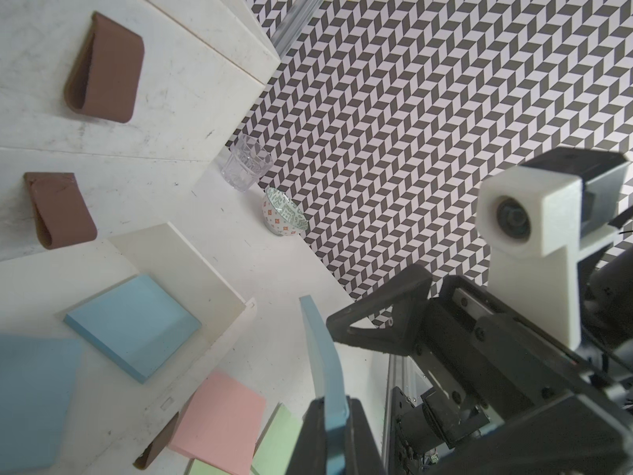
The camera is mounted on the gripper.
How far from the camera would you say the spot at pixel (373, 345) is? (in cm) I'd say 19.0 centimetres.
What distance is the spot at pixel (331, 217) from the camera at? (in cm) I'd say 76.5 centimetres.
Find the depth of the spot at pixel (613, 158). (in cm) Maybe 10.1 centimetres.
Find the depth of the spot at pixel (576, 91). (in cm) 55.6 centimetres.
